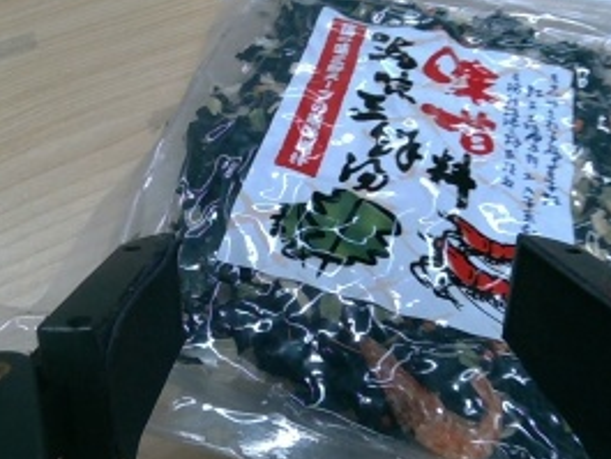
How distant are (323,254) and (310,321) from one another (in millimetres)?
20

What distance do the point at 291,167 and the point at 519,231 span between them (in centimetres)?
7.1

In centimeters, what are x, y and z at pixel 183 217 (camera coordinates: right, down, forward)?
(-3.5, -0.3, 14.1)

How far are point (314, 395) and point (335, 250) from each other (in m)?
0.04

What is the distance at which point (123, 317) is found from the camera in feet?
0.23

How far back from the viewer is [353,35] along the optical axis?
18.7 centimetres

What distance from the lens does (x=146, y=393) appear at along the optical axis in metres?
0.08

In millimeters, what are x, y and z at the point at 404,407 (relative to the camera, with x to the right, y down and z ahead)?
(24, 43, 120)

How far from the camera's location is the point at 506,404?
0.12 meters

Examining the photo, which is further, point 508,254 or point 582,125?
point 582,125

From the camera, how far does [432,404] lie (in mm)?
120

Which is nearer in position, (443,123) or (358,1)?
(443,123)

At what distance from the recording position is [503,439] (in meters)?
0.12

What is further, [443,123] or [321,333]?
[443,123]

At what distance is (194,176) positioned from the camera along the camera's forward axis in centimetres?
14.8

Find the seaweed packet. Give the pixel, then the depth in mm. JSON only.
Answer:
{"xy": [406, 217], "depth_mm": 147}

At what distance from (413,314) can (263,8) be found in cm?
14.6

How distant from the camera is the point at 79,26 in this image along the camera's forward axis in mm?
209
